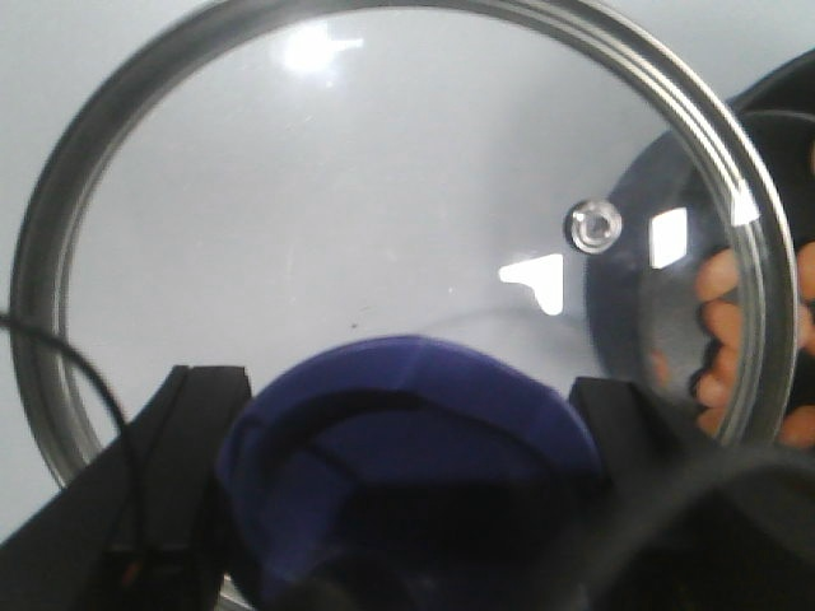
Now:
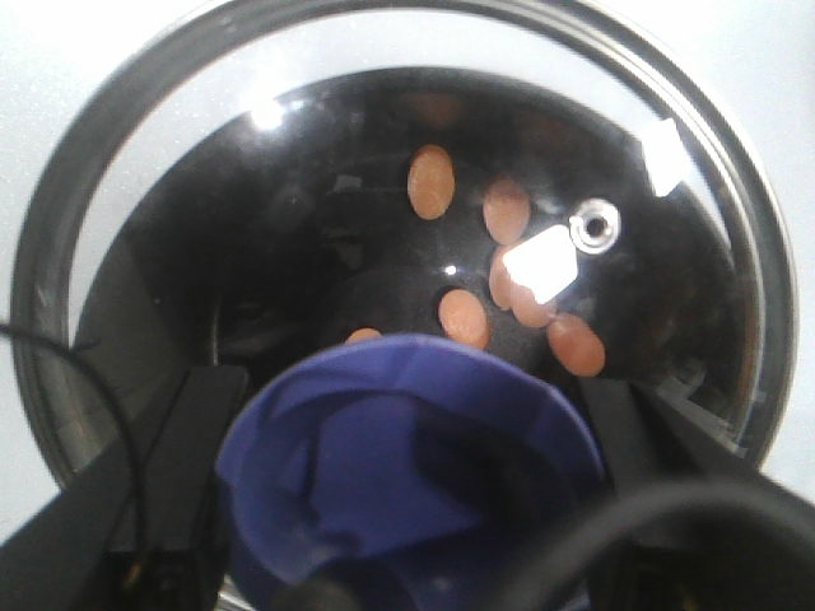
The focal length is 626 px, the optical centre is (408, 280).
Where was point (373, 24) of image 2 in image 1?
out of view
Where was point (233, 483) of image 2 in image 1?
moved
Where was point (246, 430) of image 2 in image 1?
moved
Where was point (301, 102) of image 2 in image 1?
out of view
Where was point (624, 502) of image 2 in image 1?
on the gripper
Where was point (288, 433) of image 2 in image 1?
moved
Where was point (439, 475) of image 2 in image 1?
moved
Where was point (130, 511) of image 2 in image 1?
on the gripper
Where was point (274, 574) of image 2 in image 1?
on the gripper
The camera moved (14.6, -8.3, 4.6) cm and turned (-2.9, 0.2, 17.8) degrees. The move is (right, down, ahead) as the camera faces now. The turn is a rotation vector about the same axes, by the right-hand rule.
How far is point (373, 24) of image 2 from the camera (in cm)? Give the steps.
Match in image 1: out of view, so can't triangulate
Depth ≈ 14.7 cm
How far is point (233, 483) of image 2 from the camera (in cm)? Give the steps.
Match in image 1: it moved, so can't triangulate
Depth ≈ 8.4 cm
